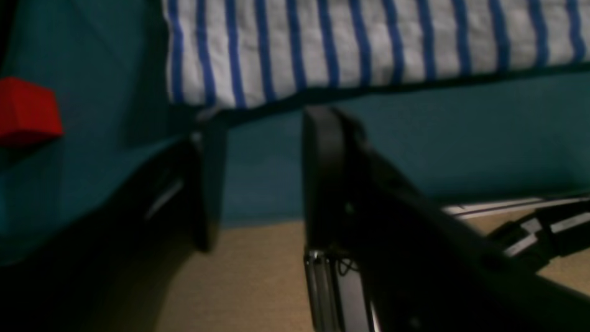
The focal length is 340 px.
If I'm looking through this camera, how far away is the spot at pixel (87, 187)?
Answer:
Roughly 20.0 centimeters from the viewpoint.
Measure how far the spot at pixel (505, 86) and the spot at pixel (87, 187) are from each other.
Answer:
The distance is about 24.8 centimeters.
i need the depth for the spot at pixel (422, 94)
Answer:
19.2 centimeters, roughly.
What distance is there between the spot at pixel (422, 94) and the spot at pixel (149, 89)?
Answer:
About 16.0 centimeters apart.
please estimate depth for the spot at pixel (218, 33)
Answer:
I'd say 19.1 centimeters.
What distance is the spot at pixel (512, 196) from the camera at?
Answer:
18.8 centimeters.
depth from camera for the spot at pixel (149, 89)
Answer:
About 20.0 centimeters.
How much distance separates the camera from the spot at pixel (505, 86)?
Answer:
Somewhere near 18.9 centimeters.
